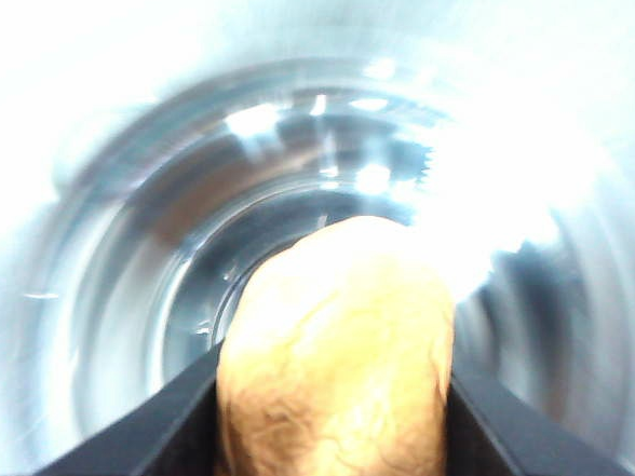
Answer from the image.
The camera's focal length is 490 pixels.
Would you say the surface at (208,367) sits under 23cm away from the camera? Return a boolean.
True
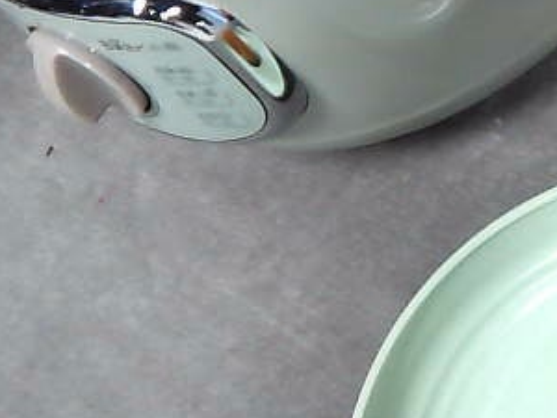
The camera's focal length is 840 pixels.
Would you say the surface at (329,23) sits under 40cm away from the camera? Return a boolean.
True
